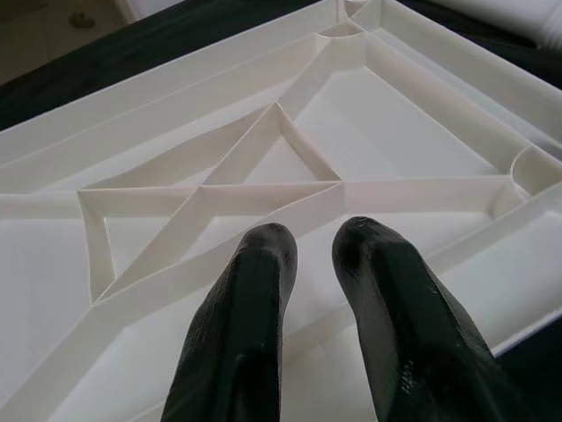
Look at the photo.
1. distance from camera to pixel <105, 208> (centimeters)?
20.2 cm
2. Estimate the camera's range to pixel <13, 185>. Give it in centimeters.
21.6 cm
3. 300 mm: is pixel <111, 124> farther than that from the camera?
Nope
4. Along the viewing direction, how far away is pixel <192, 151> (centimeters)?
20.5 cm
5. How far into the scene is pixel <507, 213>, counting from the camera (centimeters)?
14.8 cm
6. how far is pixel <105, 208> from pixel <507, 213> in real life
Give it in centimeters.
19.8 cm
